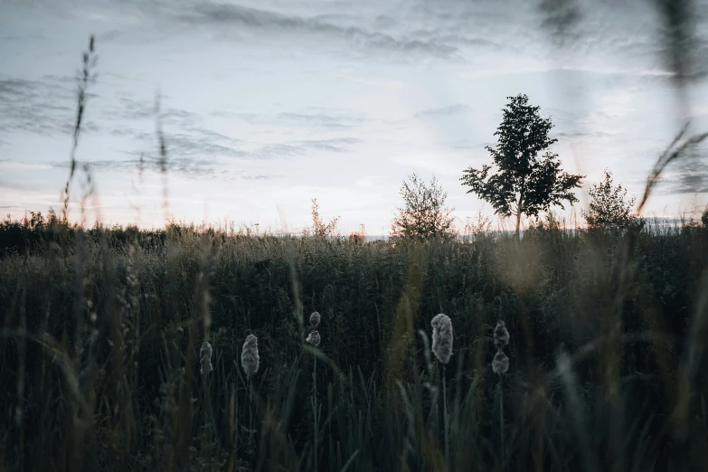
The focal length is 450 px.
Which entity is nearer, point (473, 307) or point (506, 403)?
point (506, 403)

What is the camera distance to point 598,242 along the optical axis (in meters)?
4.43

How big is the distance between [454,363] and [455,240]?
484 centimetres

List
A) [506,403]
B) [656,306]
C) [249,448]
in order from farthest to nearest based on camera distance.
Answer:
[656,306] → [506,403] → [249,448]

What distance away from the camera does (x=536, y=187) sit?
33469 millimetres

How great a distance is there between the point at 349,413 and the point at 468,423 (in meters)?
0.84

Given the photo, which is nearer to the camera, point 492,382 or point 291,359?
point 492,382

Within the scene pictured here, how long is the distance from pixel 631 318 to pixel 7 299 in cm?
789

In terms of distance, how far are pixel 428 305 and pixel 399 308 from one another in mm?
676

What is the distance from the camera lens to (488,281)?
5746mm

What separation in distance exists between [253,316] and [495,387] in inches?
128

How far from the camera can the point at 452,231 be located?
10789 mm

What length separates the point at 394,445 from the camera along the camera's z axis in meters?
1.79

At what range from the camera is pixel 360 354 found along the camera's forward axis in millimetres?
4574

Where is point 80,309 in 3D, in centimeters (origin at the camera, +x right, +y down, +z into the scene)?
(-70, 19, 115)

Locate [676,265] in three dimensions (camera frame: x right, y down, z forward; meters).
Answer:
(3.72, 0.34, 5.16)

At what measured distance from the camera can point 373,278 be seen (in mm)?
6160

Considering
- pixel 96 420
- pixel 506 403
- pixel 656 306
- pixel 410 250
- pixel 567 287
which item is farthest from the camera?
pixel 410 250

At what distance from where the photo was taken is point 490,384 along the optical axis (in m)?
3.45

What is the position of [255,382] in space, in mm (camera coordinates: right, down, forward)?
(-841, 1254, 3826)

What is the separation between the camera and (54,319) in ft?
4.32

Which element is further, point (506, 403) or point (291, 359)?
point (291, 359)

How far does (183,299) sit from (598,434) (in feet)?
18.5
